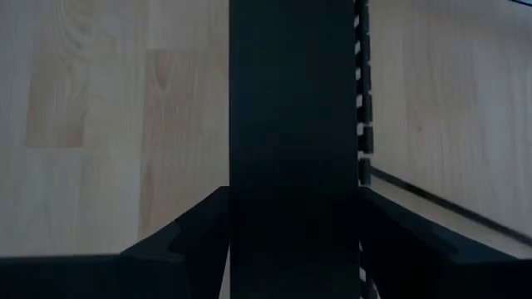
Give the two-axis move, ignoring depth, that centers the gripper on the flat black lid near [291, 124]. No need to be exact. Don't use digits.
left zero centimetres, up three centimetres

